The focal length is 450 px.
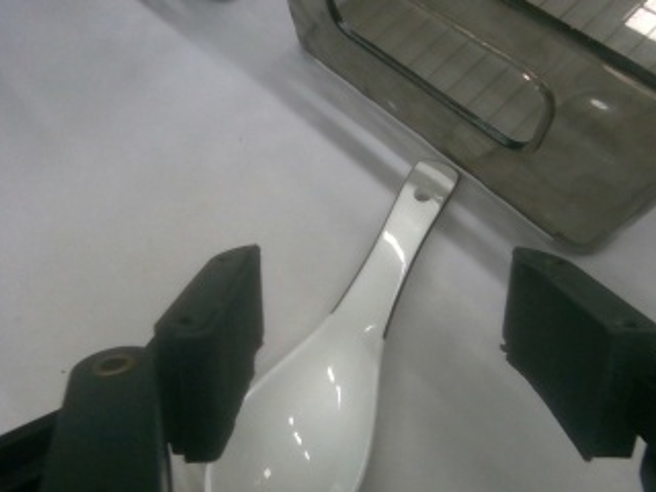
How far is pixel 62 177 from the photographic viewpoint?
192 millimetres

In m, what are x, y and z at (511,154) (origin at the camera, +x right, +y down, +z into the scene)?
(0.055, -0.028, 0.132)

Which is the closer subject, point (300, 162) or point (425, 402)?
point (425, 402)

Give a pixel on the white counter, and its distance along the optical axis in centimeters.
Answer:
(64,154), 19.6 centimeters

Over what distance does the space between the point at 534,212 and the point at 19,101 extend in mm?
229

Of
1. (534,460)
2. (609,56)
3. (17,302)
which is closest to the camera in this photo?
(609,56)

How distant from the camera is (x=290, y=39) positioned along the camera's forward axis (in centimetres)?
20.0

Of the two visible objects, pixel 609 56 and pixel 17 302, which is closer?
pixel 609 56

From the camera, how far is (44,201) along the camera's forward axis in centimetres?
18.9

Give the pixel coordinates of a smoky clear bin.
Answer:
(566, 132)

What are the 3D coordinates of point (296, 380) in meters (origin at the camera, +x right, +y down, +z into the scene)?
(-0.010, 0.042, 0.139)

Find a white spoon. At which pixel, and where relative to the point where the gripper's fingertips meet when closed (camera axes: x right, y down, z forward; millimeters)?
[341, 378], offset (-9, 35, 26)

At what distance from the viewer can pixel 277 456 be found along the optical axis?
0.129 metres

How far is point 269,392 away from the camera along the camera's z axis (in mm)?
137

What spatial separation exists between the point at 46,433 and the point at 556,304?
0.083 meters

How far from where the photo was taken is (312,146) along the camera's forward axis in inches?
7.05

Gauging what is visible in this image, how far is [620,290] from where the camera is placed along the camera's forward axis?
0.142m

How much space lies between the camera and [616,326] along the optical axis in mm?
65

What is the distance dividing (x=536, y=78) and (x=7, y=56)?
245mm

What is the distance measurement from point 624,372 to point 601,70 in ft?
0.196
